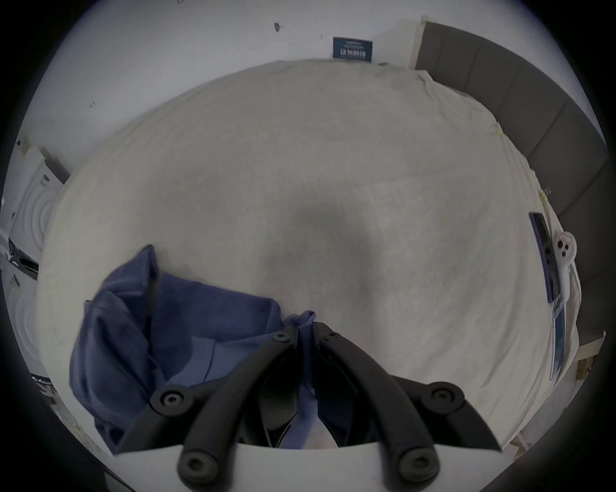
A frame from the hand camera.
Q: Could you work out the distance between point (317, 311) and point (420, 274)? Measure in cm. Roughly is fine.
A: A string stretched from point (317, 311) to point (420, 274) would measure 9 cm.
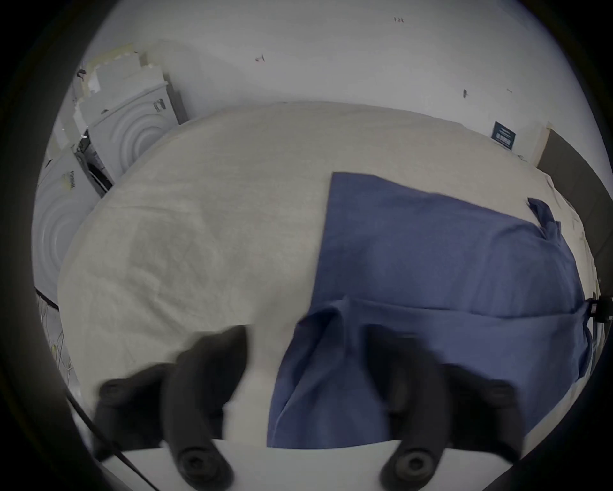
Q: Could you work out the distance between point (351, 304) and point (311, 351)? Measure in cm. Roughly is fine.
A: A string stretched from point (351, 304) to point (311, 351) would measure 5 cm.
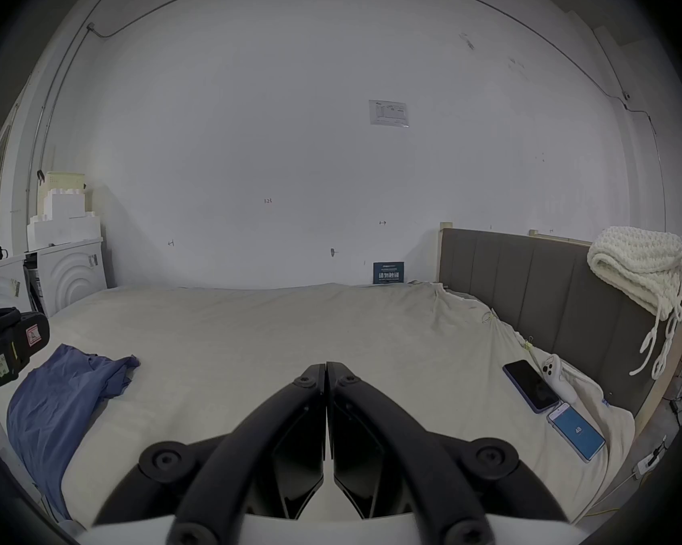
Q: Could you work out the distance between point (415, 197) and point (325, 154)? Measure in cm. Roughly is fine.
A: A string stretched from point (415, 197) to point (325, 154) would measure 54 cm.
